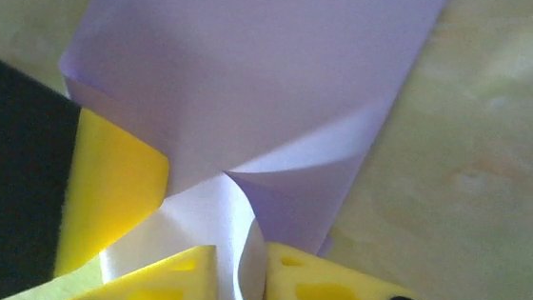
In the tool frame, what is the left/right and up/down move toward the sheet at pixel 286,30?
14 mm right, 50 mm up
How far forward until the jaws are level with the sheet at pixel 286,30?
~36 mm
